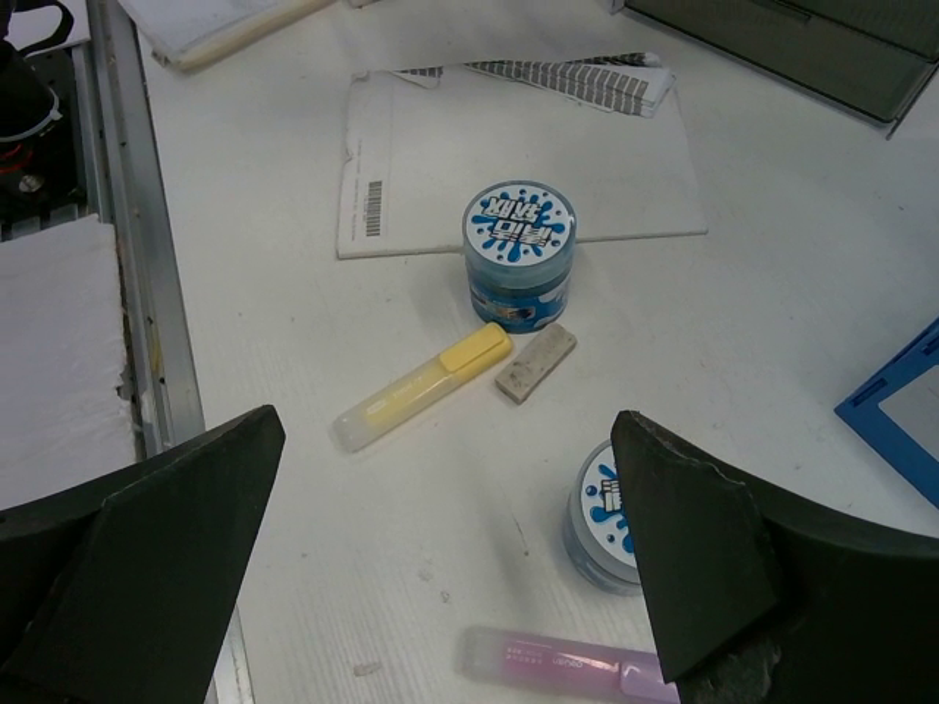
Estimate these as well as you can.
Prompt: Facing the camera, which way do I nudge the metal rail seen at (140, 294) so it gets nearer the pink highlighter seen at (565, 660), my right or left?
[A] right [B] left
Response: B

Prompt: If the jar seen at (602, 514) were shoved sideways into the metal rail seen at (140, 294), which side of the jar seen at (602, 514) would take the hit, left or right, as the camera sees it?
[A] right [B] left
Response: B

Prompt: Measuring distance in pixels from the image's bottom edge, which of the jar seen at (602, 514) or the pink highlighter seen at (565, 660) is closer?
[A] the pink highlighter [B] the jar
Response: A

Prompt: If this photo were converted to a disparity image with closer points shown lighter, which would be darker, the metal rail seen at (140, 294) or the jar seen at (602, 514)?
[A] the metal rail [B] the jar
Response: A

Prompt: Towing the pink highlighter seen at (565, 660) and the metal rail seen at (140, 294) away from the lens together, is the pink highlighter seen at (565, 660) the trailing one?
[A] yes [B] no
Response: A

